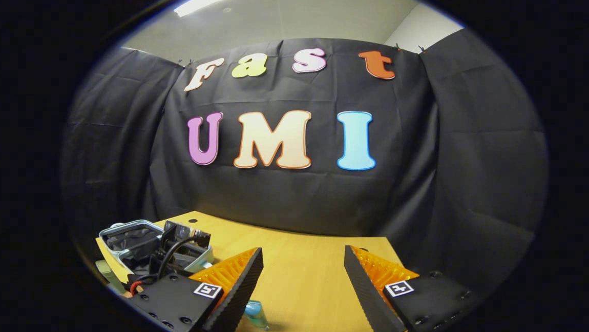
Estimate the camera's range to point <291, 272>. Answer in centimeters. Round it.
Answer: 43 cm
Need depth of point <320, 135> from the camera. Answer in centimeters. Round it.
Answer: 74 cm
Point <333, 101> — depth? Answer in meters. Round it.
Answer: 0.74 m
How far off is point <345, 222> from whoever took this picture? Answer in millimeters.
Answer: 703 mm
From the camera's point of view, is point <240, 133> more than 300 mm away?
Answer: yes
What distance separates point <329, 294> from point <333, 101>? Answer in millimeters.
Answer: 887 mm
